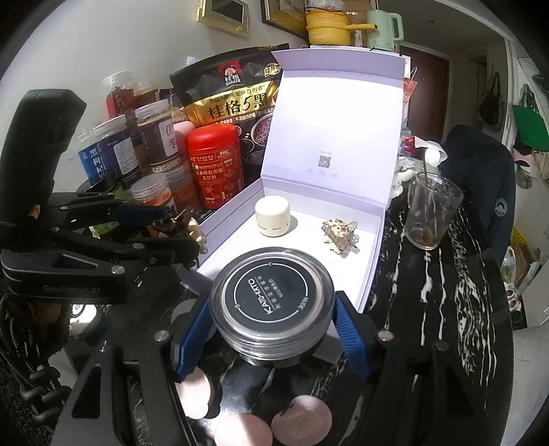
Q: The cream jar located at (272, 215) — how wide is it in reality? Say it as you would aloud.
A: two inches
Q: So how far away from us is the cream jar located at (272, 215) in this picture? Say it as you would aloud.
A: twelve inches
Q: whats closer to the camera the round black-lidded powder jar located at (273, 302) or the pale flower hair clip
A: the round black-lidded powder jar
